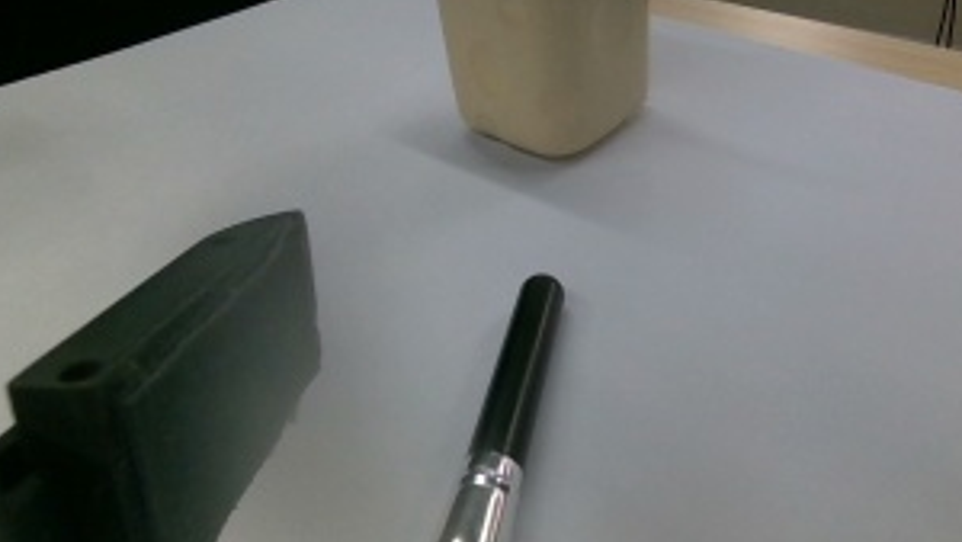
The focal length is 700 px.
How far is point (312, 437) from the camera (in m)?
0.21
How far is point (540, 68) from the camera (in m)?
0.30
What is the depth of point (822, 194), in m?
0.30
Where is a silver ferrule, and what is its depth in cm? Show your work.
Position in the image: (476, 537)
Edge pixels: (449, 510), (513, 521)
Size in pixels = √((513 − 449)² + (521 − 510)²) = 65 px
Physical size ≈ 1.6 cm
Distance from the camera = focal length × physical size / size in pixels = 700 × 1.6 / 65 = 17.2 cm
